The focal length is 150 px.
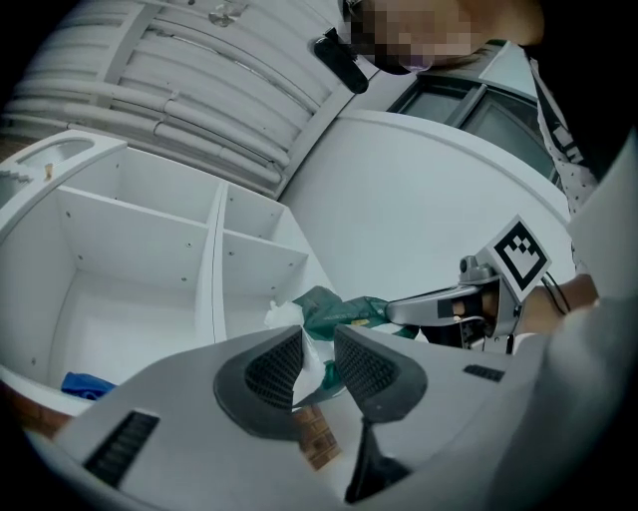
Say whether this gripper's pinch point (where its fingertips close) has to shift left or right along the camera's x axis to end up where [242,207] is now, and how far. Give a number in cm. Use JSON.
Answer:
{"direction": "left", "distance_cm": 31.1}

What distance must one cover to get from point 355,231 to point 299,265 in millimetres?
439

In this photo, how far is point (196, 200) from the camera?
46.1cm

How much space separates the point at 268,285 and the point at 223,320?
0.33 metres

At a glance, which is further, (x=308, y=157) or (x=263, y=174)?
(x=308, y=157)

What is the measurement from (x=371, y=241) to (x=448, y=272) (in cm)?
36.8

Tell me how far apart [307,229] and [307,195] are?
12.49 inches

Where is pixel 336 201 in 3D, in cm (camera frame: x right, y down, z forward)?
(12.8, -34.0, 94.4)

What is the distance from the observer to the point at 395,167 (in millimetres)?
674

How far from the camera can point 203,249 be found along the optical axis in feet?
0.99

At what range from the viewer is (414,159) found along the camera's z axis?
0.60 meters

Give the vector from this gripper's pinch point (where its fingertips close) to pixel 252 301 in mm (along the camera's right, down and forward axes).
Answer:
(-229, 115, 372)

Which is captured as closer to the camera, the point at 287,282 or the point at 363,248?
the point at 287,282

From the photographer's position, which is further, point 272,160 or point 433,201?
point 272,160

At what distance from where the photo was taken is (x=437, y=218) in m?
0.51

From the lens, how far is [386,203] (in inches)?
27.05

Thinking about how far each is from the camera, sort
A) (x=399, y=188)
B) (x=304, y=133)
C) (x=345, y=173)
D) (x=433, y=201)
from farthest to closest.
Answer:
(x=304, y=133) > (x=345, y=173) > (x=399, y=188) > (x=433, y=201)

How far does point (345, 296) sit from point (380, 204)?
0.51 metres

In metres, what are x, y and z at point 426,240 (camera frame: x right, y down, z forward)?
(0.443, -0.053, 0.529)

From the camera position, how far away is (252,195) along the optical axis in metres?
0.55

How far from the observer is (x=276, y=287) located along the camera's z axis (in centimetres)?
53.4

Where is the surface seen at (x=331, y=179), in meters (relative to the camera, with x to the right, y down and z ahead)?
(0.106, -0.537, 1.019)

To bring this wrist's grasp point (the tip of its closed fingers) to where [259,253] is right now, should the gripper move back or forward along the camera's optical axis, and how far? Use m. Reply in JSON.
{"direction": "forward", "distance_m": 0.273}

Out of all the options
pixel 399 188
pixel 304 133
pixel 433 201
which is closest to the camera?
pixel 433 201

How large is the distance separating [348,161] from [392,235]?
63.5 centimetres

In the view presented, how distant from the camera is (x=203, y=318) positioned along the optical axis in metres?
0.17

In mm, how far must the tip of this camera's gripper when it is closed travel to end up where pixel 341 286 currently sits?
705
